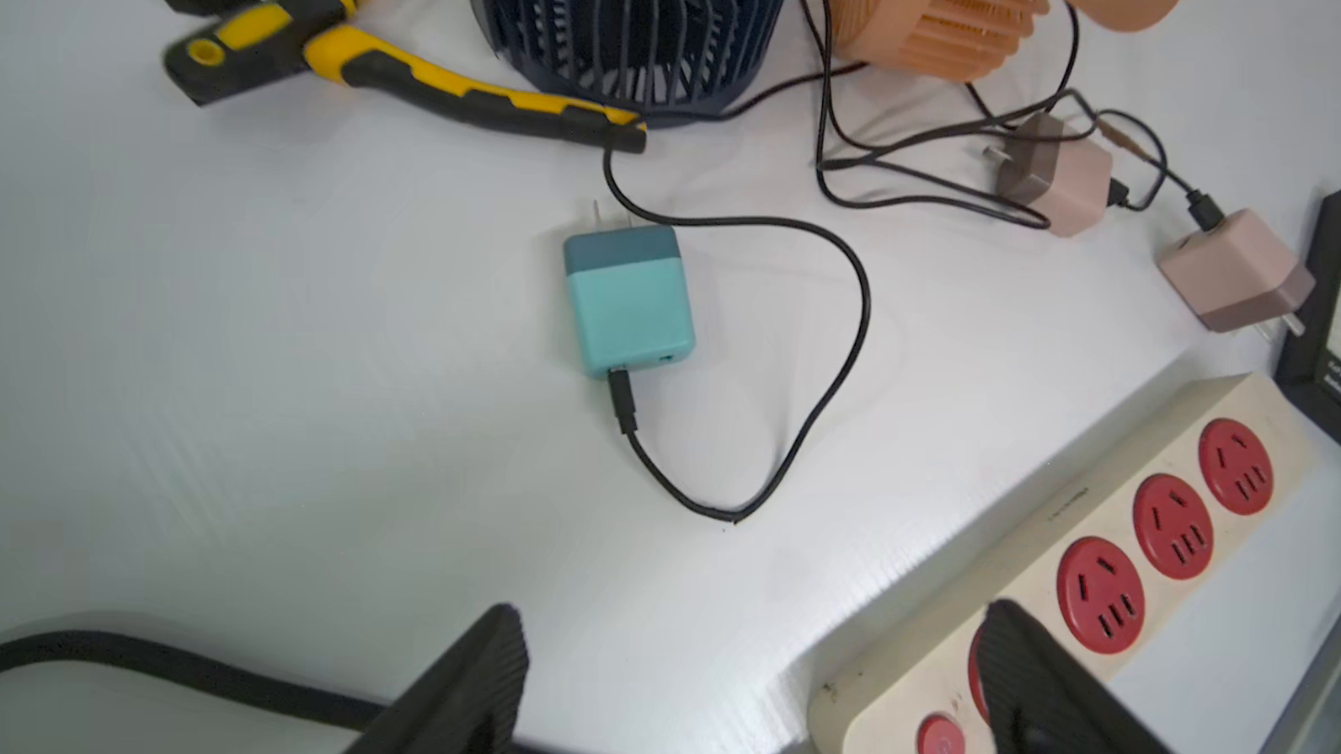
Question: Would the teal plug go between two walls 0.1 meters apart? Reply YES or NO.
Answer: YES

